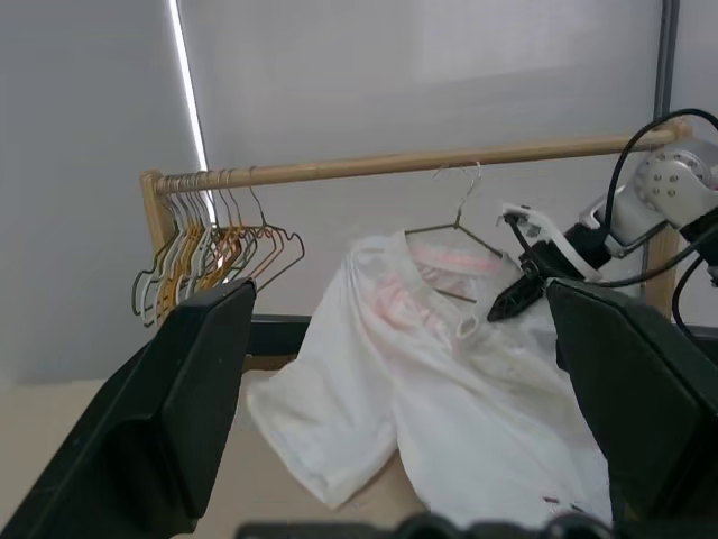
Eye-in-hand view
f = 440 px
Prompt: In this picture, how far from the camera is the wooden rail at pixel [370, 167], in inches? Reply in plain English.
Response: From the viewpoint of this photo, the wooden rail at pixel [370, 167] is 27.1 inches away.

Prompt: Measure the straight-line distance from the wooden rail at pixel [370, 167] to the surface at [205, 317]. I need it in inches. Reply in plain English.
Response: The distance from the wooden rail at pixel [370, 167] to the surface at [205, 317] is 25.1 inches.

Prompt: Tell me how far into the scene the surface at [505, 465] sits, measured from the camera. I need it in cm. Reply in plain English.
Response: From where the picture was taken, the surface at [505, 465] is about 42.4 centimetres away.

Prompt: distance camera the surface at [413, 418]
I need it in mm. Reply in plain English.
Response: Seen from the camera, the surface at [413, 418] lies at a depth of 464 millimetres.

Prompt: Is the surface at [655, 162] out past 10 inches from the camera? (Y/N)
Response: Y

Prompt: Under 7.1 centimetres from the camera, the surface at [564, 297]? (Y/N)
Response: N

